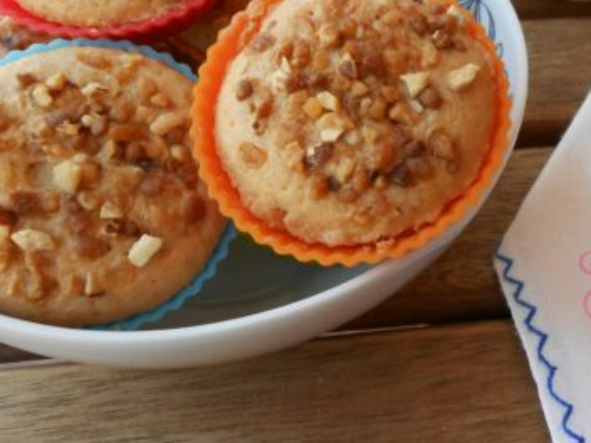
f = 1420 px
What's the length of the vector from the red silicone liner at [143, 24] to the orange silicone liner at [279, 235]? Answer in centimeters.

6.6 cm

